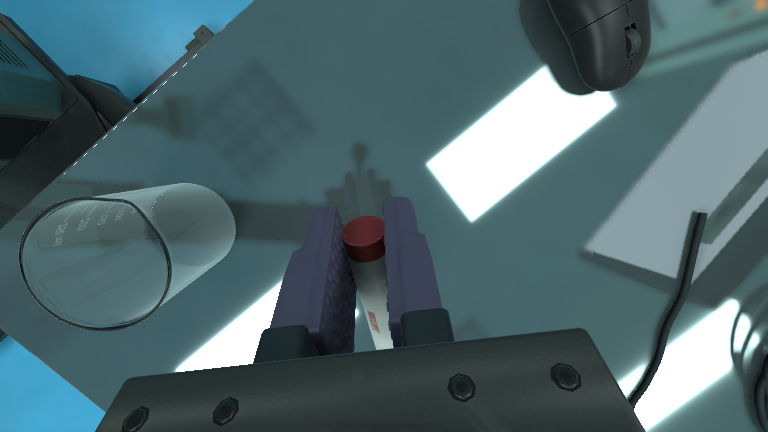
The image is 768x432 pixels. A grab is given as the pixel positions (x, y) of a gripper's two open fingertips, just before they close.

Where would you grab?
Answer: [[94, 179], [175, 314]]

